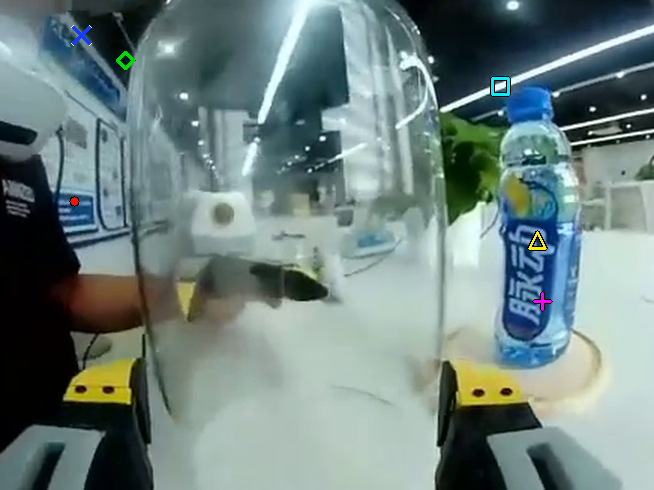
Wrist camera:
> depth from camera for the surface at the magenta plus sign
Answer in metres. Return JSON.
{"value_m": 0.19}
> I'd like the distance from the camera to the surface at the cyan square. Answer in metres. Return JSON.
{"value_m": 3.68}
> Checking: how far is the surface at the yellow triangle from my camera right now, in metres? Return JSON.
{"value_m": 0.19}
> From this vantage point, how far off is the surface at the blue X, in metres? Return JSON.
{"value_m": 1.62}
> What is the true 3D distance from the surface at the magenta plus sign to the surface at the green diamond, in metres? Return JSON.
{"value_m": 3.98}
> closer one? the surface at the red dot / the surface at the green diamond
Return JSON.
{"value": "surface at the red dot"}
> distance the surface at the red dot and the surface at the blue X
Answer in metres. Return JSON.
{"value_m": 1.47}
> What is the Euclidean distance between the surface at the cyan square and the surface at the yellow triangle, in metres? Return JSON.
{"value_m": 4.79}
